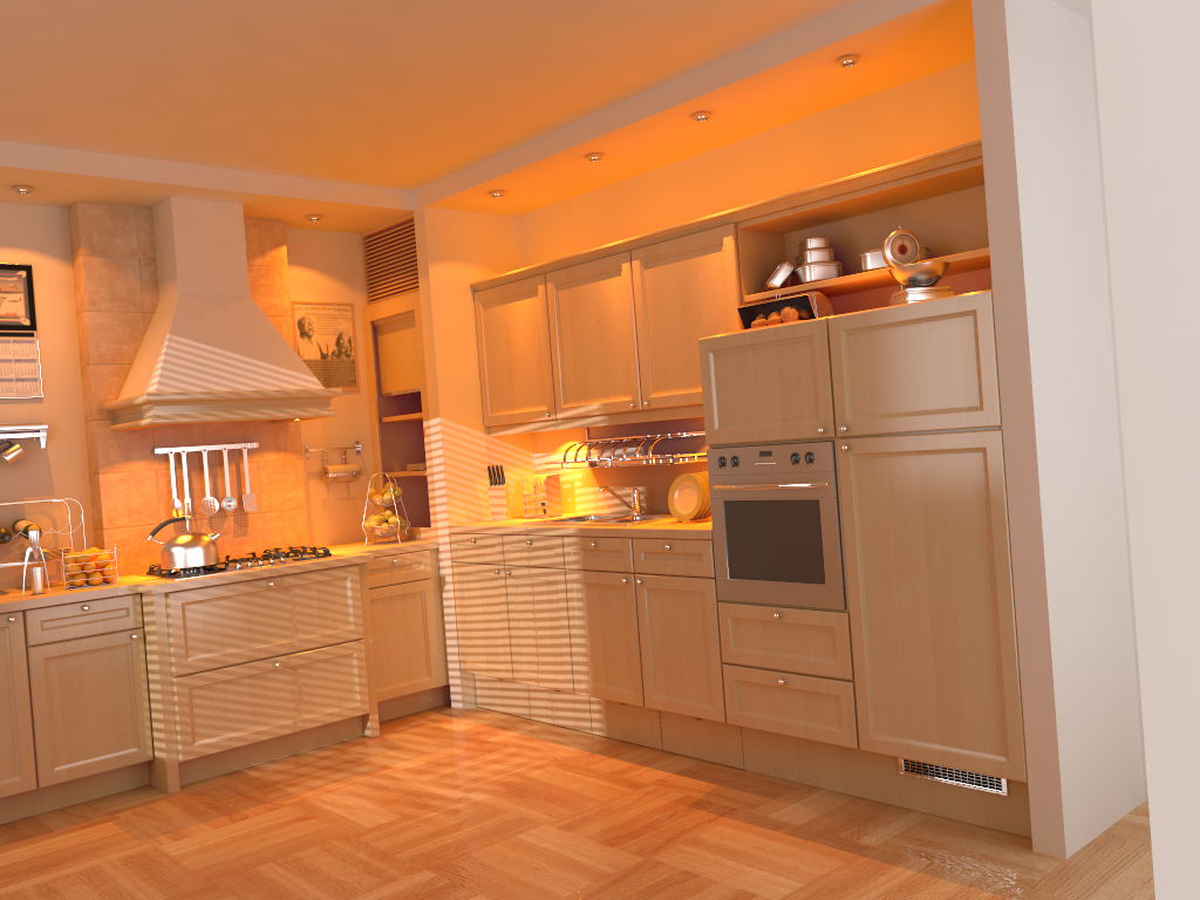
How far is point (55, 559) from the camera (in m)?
4.56
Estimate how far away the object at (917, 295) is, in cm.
345.5
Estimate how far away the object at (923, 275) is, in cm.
345.4
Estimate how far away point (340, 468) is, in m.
5.58
